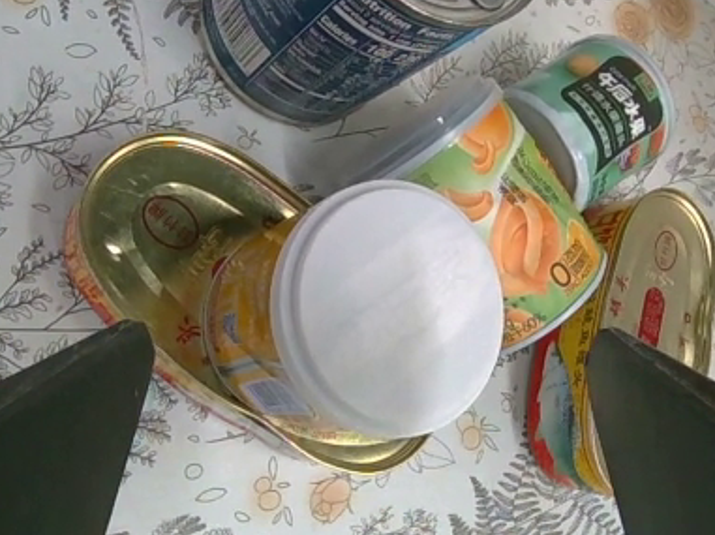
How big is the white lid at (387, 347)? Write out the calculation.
Real size: about 6.3 cm
Endpoints: (387, 183), (387, 436)
Apparent size = 436 - 183 = 253 px
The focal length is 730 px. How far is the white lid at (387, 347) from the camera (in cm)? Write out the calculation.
Distance = focal length * real size / apparent size = 730 * 6.3 / 253 = 18.2 cm
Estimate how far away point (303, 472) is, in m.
0.284
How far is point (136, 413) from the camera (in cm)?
14.5
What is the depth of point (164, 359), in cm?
22.8
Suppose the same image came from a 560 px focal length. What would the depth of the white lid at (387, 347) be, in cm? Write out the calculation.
Distance = focal length * real size / apparent size = 560 * 6.3 / 253 = 13.9 cm
